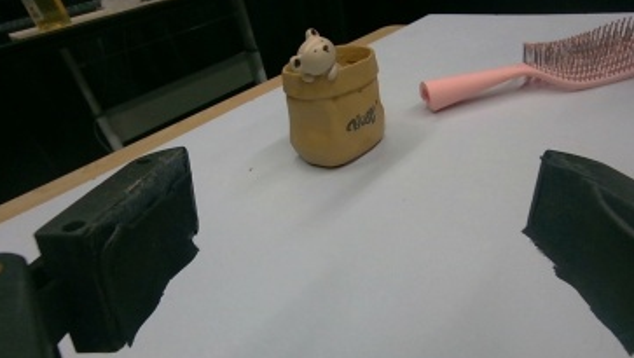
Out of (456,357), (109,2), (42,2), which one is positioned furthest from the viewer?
(109,2)

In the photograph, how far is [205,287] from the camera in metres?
0.23

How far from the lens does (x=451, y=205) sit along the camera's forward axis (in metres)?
0.25

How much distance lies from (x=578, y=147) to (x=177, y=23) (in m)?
1.79

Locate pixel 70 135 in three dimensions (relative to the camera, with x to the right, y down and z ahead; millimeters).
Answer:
(-937, -166, 1490)

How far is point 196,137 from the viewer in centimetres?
43.2

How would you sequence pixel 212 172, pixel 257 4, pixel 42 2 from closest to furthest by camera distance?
pixel 212 172, pixel 42 2, pixel 257 4

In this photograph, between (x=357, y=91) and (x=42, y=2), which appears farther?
(x=42, y=2)

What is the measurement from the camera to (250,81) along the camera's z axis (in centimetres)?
197.8

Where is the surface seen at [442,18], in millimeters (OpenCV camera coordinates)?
(218, -279, 646)

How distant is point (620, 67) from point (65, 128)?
1.68 meters

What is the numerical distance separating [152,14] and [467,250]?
3.836ft

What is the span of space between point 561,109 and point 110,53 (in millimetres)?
1688

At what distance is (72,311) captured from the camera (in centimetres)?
6.9

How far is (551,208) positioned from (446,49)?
1.553 ft

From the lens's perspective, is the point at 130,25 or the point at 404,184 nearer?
the point at 404,184

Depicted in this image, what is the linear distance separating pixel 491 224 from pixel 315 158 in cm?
14.5

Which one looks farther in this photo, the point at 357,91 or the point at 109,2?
the point at 109,2

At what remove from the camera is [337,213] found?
0.26 metres

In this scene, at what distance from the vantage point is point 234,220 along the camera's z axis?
283 millimetres

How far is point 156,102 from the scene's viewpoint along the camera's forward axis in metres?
1.69

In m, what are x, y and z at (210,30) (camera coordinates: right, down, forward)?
(-0.502, -0.703, 1.823)

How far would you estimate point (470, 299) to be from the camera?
0.19 metres
